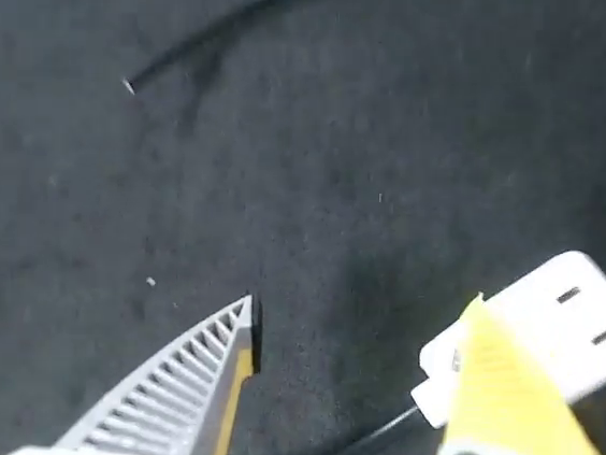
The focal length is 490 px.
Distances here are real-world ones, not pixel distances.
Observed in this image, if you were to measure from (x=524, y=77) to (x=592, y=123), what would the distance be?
0.076 ft

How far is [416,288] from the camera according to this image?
0.15 metres

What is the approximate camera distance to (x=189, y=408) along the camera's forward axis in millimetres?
88

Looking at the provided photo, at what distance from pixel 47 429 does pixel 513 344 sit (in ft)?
0.52

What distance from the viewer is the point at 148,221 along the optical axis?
0.573ft

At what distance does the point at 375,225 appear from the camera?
6.08 inches

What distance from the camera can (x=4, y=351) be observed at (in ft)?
0.59

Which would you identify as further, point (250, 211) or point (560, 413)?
point (250, 211)

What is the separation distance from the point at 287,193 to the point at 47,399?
0.376 ft

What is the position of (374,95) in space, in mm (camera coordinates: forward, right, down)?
(162, 23, -43)

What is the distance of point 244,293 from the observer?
0.16 meters

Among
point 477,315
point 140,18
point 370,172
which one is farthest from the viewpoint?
point 140,18

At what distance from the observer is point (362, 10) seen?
0.17 metres

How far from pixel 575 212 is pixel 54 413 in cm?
18.3

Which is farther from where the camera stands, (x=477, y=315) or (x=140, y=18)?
(x=140, y=18)

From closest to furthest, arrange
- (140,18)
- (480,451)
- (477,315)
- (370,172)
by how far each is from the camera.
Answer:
(480,451), (477,315), (370,172), (140,18)

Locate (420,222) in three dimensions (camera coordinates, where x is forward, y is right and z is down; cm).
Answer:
(15.1, 3.6, -0.2)

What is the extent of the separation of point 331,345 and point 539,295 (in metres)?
0.06

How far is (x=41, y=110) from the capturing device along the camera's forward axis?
19.4 centimetres

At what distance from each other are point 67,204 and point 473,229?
146 millimetres

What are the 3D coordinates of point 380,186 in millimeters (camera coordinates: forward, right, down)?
(156, 25, -13)

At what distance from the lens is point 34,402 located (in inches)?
6.87
